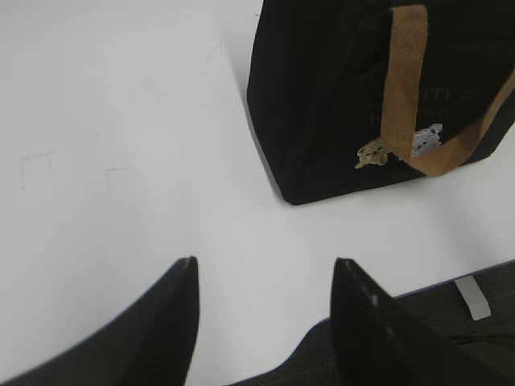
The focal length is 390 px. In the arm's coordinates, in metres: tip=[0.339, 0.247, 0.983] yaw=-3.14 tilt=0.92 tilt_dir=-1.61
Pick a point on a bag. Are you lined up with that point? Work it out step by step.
Bag: at (372, 92)
Where the gripper would land, going straight down: (242, 375)
Gap right in the picture ≈ 0.080 m
Gap up in the picture ≈ 0.166 m
Picture right, in the arm's axes = (cos(yaw), sin(yaw)) = (cos(-3.14), sin(-3.14)) = (-1.000, -0.002)
Picture up, in the arm's axes = (-sin(yaw), cos(yaw)) = (0.002, -1.000)
Move = gap right × picture right + gap up × picture up = 0.080 × (-1.000, -0.002) + 0.166 × (0.002, -1.000) = (-0.080, -0.166) m
Target = tip + move = (0.339, 0.247) + (-0.080, -0.166) = (0.259, 0.081) m
Length of the move = √((-0.080)² + (-0.166)²) = 0.184 m
Lined up (within 0.02 m)? 0.184 ≥ 0.02, so no
